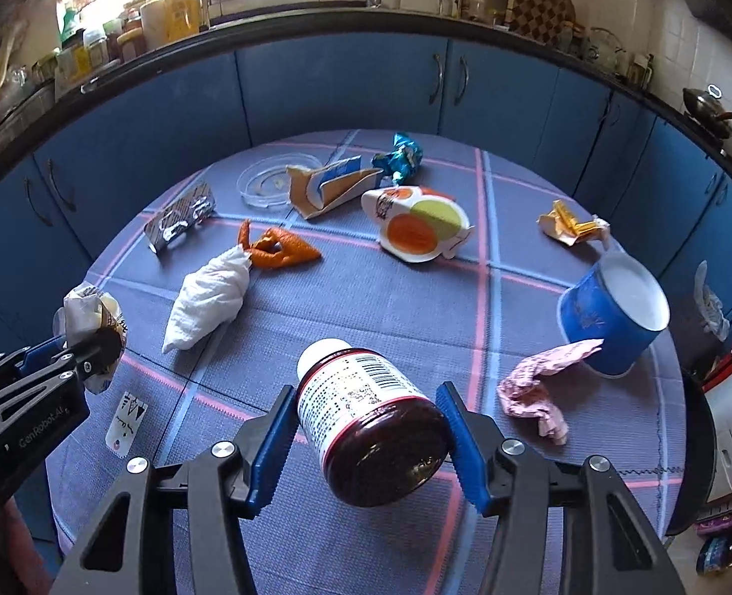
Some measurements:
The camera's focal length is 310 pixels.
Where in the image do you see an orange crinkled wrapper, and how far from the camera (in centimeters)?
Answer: (281, 250), 22 centimeters
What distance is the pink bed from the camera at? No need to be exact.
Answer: not in the image
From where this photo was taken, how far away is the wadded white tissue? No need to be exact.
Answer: 17 centimeters
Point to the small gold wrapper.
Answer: (571, 226)
